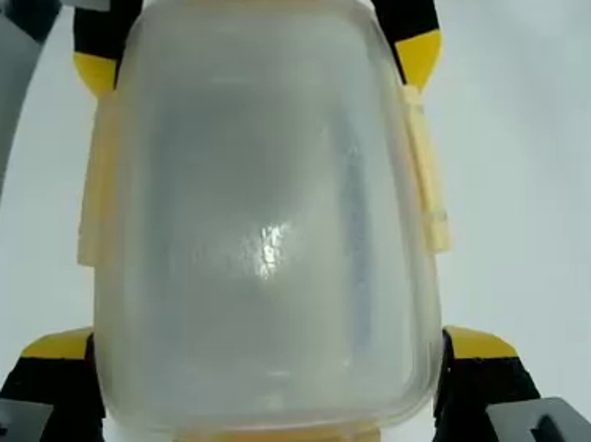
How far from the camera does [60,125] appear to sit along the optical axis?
167 millimetres

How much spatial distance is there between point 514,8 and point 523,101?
14.4 centimetres

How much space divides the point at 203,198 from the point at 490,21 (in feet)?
1.023

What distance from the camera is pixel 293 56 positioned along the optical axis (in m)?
0.111

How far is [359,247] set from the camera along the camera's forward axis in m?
0.105

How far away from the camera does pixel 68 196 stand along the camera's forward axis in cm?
16.0

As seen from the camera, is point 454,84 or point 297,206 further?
point 454,84

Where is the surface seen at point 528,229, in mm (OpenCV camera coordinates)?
(161, 12, 191)

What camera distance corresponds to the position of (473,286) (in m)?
0.178

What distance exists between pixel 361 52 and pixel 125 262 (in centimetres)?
11.1

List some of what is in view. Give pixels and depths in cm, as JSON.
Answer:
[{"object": "lid", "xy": [263, 213], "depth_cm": 10.3}]

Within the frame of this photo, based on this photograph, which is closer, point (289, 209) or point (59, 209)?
point (289, 209)

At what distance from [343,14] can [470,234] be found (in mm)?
143

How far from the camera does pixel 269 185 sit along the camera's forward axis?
105mm

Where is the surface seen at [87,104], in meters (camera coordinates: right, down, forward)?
(-0.131, -0.070, 0.172)

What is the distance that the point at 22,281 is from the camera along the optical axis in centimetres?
14.6

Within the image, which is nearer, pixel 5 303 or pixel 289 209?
pixel 289 209

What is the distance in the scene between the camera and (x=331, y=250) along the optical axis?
4.09 inches
